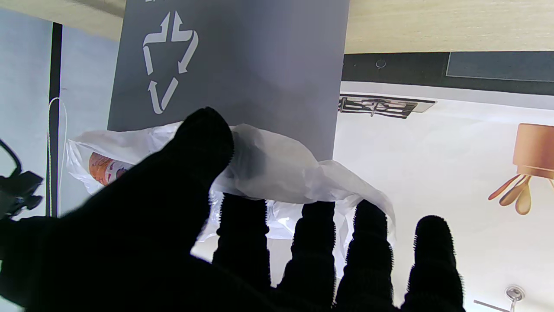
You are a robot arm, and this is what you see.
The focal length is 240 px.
### Is point column 532, row 212 more than 30 cm from where the picture was taken? Return a boolean.
True

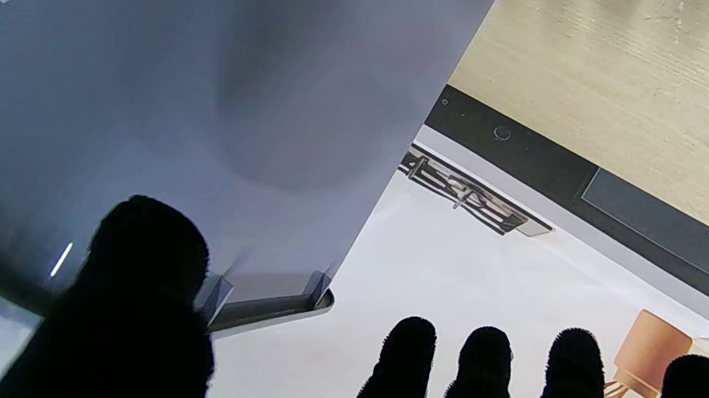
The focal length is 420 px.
### Is point column 227, row 385 more than 20 cm from where the picture was taken? Return a boolean.
True

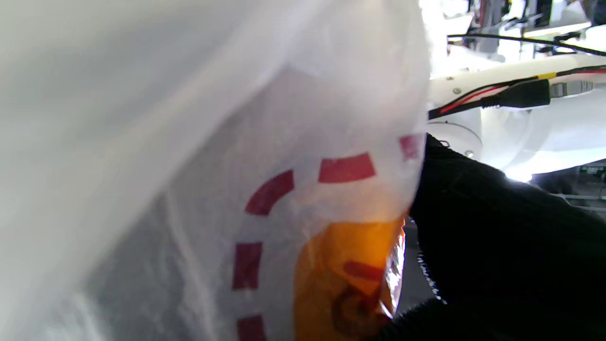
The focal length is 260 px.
### Is point column 527, row 132 more than 10 cm from where the picture was taken? Return a boolean.
True

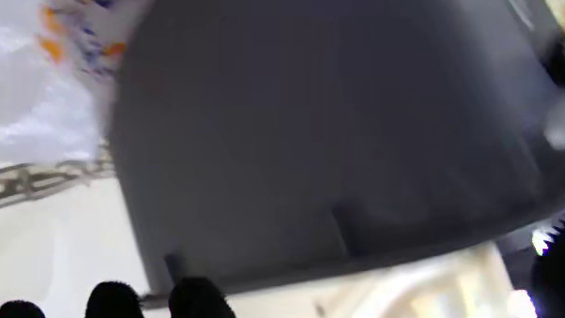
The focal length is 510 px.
### Is point column 28, row 187 more than 30 cm from where the picture was taken? Return a boolean.
True

